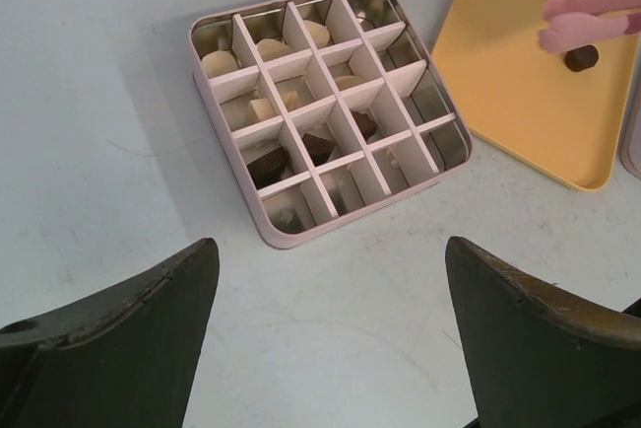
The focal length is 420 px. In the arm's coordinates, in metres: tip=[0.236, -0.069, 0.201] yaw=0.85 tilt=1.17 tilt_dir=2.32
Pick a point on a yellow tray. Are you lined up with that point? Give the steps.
Yellow tray: pixel (544, 109)
Where the gripper would land, going straight down: (278, 284)
Gap right in the image: about 0.275 m
Gap up in the image: about 0.183 m
Image right, in the arm's axes = (cos(yaw), sin(yaw)) = (cos(0.85), sin(0.85)) = (0.660, 0.751)
Image up, in the arm's axes = (-sin(yaw), cos(yaw)) = (-0.751, 0.660)
Move = gap right * image right + gap up * image up = 0.275 * (0.660, 0.751) + 0.183 * (-0.751, 0.660) = (0.044, 0.327) m
Goal = tip + move = (0.236, -0.069) + (0.044, 0.327) = (0.280, 0.258) m
Distance to move = sqrt(0.044^2 + 0.327^2) = 0.330 m
Lined up (within 0.02 m)? 0.330 >= 0.02, so no
